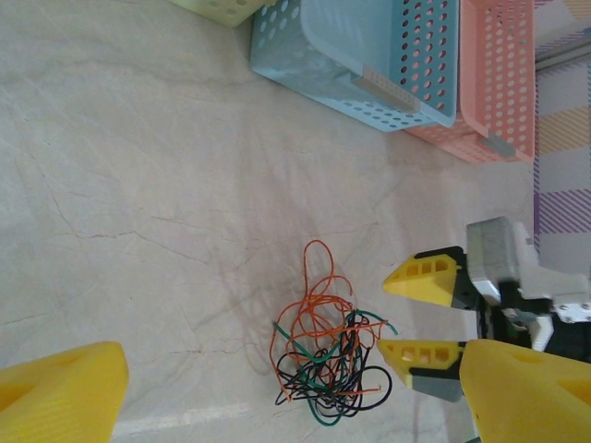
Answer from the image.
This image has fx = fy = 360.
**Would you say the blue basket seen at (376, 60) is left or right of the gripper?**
Right.

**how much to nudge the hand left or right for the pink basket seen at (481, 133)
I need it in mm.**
214 millimetres right.

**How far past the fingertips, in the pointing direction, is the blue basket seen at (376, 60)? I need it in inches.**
15.5 inches.

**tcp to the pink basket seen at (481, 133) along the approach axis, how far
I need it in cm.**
33.7 centimetres.

